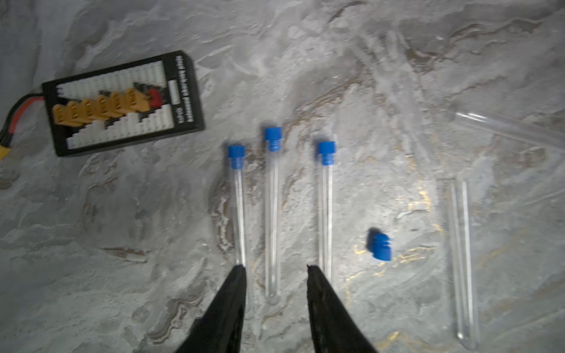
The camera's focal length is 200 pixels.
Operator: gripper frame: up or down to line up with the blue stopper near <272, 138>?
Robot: In gripper coordinates, the vertical direction toward the blue stopper near <272, 138> is up.
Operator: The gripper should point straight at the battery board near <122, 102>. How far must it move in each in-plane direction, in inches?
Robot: Needs 5.4 inches left and 2.2 inches up to point at the battery board near <122, 102>.
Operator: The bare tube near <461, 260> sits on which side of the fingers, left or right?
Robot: I'm going with right.
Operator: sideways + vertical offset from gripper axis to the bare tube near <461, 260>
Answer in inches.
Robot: The sideways and vertical offset from the gripper's axis to the bare tube near <461, 260> is 6.9 inches right and 2.9 inches down.
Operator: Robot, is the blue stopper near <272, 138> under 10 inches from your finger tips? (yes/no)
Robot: yes
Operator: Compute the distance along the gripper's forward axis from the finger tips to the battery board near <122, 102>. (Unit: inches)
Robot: Close to 4.6 inches.
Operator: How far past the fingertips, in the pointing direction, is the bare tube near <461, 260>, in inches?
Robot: 2.7 inches ahead.
